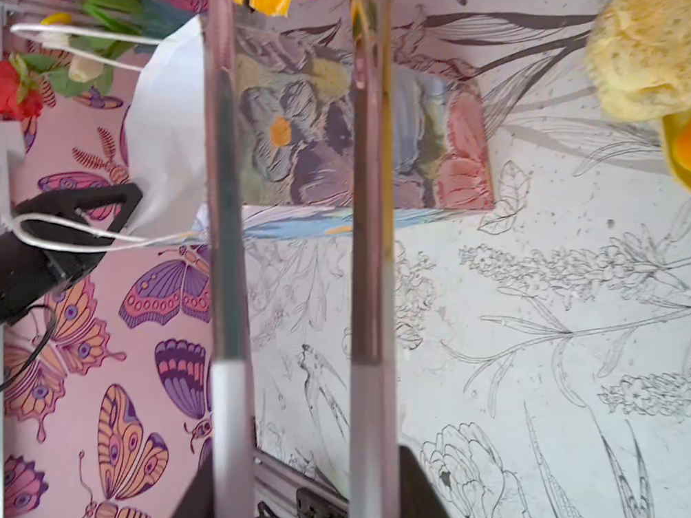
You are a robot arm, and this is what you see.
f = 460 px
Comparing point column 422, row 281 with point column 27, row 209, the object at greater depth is point column 422, row 281.
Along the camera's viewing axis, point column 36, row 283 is 34.5 cm out.
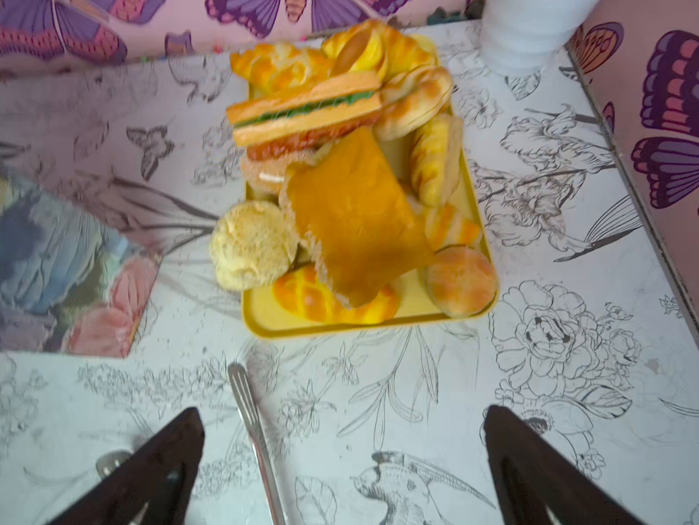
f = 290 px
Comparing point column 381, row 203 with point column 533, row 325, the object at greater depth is point column 533, row 325.
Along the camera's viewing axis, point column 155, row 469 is 7.4 cm out.
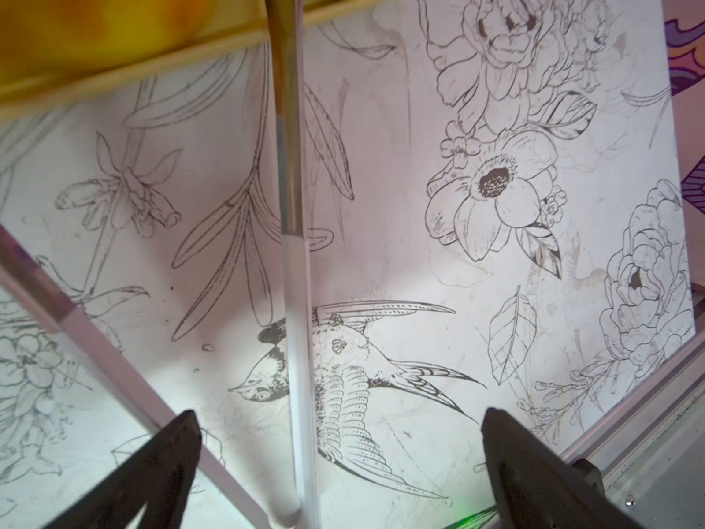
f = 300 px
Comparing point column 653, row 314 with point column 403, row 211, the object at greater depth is point column 653, row 314.
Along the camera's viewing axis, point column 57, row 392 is 11.3 cm out.
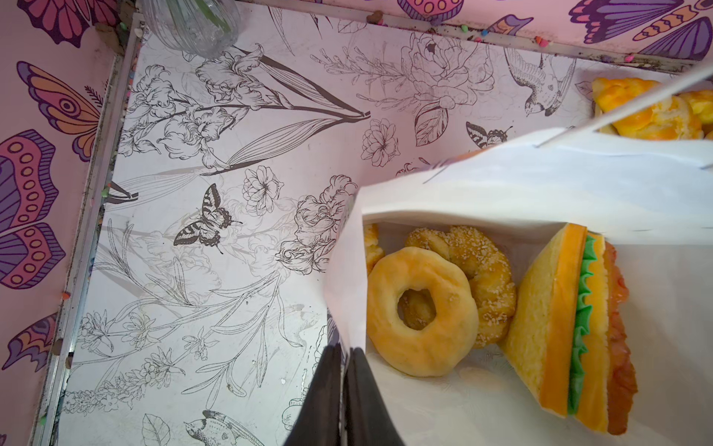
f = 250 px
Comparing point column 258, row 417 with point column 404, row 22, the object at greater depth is point column 404, row 22.
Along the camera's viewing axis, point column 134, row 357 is 32.0 cm out.
